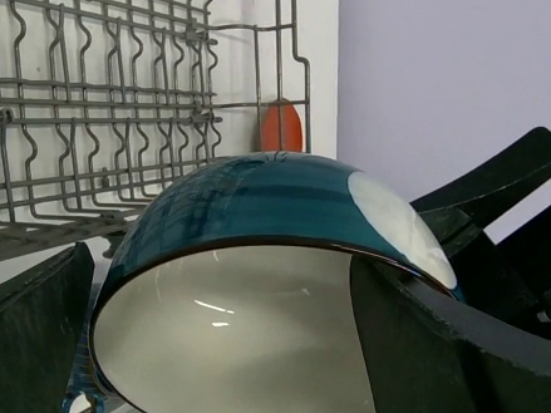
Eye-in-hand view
What's the camera's distance to pixel 434,245?

140 mm

How far back from the lens is pixel 104,101?

401 mm

i need the depth for pixel 447,133

843 mm

distance camera pixel 363,137

908 mm

